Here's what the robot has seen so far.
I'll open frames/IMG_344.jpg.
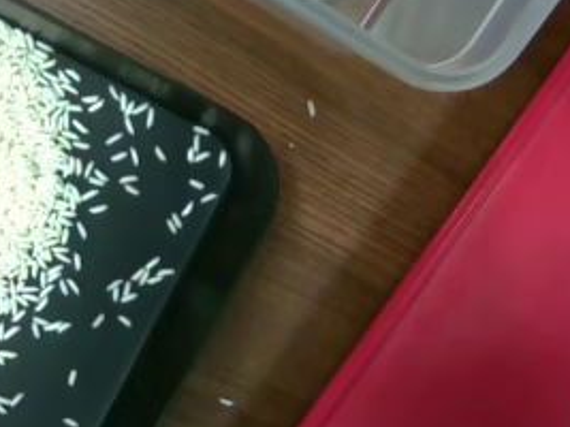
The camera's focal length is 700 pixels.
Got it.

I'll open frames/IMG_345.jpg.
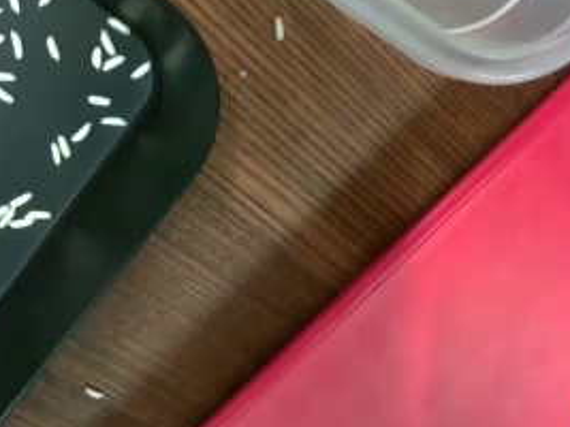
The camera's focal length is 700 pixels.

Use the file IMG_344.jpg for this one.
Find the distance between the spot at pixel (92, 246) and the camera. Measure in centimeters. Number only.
25.0
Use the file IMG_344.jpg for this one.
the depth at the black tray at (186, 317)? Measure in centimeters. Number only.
26.1
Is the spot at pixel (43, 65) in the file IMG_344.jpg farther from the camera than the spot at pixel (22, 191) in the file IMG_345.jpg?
Yes
